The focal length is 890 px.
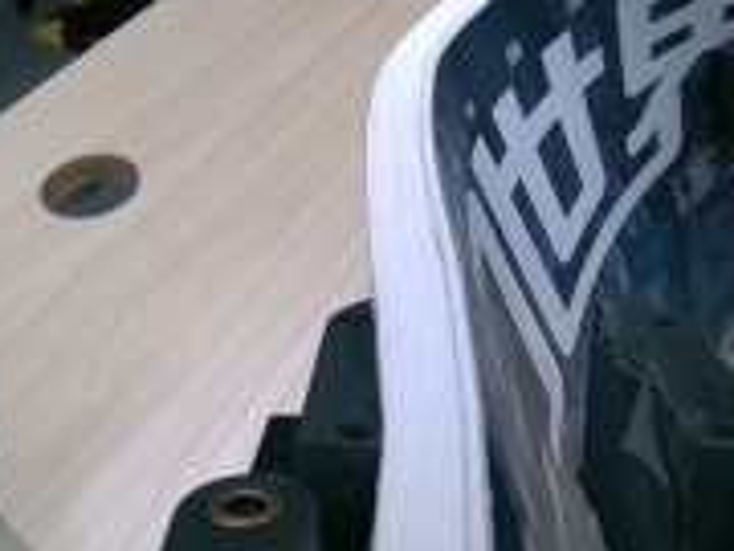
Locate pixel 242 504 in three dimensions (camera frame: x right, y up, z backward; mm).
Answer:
(-10, -19, -74)

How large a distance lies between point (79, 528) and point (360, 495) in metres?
0.28

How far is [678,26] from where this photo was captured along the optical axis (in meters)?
0.16

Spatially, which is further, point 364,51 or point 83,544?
point 364,51

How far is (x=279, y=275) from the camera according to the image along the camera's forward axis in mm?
413

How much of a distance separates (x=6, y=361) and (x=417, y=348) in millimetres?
346

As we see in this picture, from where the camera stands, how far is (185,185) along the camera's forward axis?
0.46m

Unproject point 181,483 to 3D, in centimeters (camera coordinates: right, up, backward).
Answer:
(-7.0, -8.0, -33.9)

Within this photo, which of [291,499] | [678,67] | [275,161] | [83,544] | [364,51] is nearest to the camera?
[291,499]

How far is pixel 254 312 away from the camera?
398 mm

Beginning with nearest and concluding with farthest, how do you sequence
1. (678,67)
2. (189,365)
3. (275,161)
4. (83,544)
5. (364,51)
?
1. (678,67)
2. (83,544)
3. (189,365)
4. (275,161)
5. (364,51)

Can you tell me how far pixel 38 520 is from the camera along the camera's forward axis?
33.2cm

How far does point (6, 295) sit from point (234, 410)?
0.425ft

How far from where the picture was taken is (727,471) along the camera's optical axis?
70mm

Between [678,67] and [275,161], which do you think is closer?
[678,67]

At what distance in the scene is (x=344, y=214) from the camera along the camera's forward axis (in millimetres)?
440

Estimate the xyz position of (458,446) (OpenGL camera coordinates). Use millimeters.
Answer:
(8, -14, -70)

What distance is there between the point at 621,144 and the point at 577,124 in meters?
0.02

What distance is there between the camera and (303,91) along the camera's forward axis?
51.2 cm

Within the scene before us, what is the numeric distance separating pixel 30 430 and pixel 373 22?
32.9cm

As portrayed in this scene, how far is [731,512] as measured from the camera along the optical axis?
0.07 metres

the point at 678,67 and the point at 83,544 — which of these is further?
the point at 83,544

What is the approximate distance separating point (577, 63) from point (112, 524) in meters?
0.26
